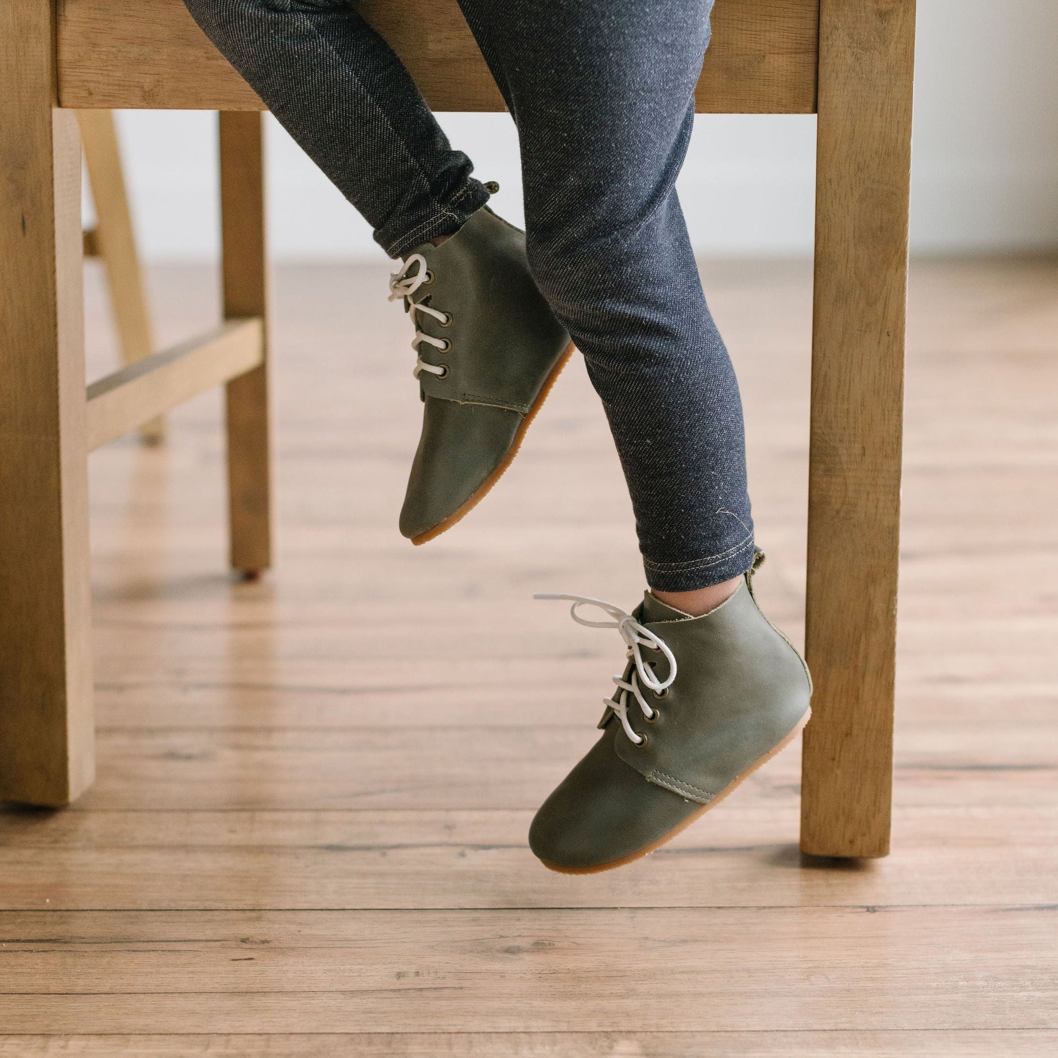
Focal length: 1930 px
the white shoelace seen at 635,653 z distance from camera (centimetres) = 83.0
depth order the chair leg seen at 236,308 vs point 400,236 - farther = chair leg seen at 236,308
